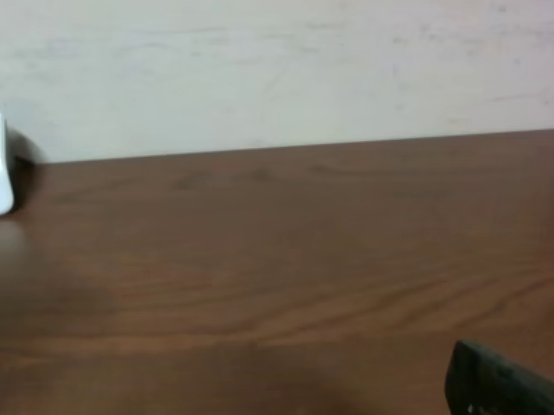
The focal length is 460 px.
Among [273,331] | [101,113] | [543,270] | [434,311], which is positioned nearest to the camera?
[273,331]

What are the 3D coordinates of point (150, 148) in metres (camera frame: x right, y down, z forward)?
(-0.166, -0.077, 0.586)

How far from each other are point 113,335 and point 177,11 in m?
0.37

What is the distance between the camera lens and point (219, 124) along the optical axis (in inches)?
23.17

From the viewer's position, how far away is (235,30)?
0.54 m

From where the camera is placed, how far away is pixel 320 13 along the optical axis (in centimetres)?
54.6

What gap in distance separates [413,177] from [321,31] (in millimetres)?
200

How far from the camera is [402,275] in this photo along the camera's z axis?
15.29 inches

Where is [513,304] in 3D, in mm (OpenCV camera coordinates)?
(173, 72, 366)

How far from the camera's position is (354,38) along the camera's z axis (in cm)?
56.8

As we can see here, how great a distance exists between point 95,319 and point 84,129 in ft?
1.03

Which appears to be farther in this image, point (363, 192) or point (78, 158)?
point (78, 158)

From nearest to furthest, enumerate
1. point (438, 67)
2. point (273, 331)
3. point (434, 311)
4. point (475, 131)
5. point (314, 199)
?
point (273, 331) < point (434, 311) < point (314, 199) < point (438, 67) < point (475, 131)

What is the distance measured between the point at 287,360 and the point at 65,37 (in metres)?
0.44

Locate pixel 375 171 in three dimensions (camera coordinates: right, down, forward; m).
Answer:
(0.112, -0.042, 0.559)

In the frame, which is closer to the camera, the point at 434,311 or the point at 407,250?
the point at 434,311

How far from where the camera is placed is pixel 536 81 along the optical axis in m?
0.64

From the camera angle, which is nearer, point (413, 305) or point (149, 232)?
point (413, 305)

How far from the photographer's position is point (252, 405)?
273mm

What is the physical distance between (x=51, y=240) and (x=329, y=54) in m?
0.39

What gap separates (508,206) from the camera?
0.50 m

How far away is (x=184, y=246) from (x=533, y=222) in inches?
12.95

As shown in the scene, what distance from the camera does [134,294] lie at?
0.35 metres
